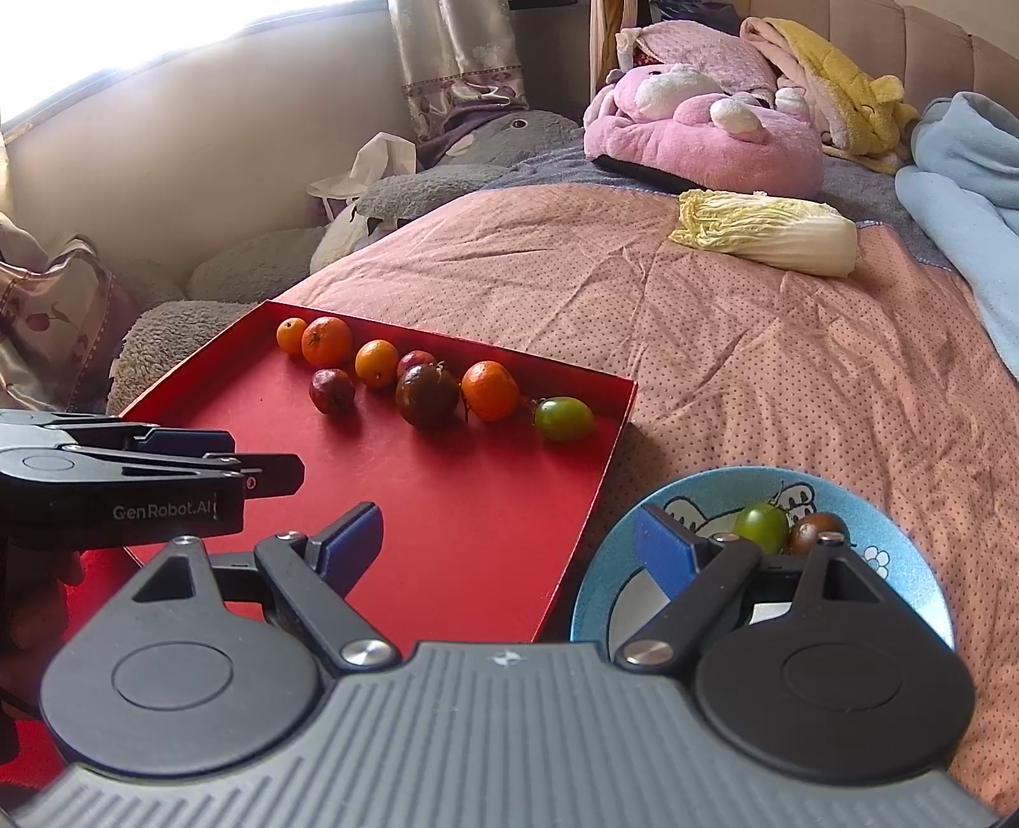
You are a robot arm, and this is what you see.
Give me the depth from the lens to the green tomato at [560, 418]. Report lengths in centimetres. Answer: 27.9 cm
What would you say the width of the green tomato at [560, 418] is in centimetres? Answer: 3.6 cm
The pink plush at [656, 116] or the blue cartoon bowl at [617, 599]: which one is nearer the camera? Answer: the blue cartoon bowl
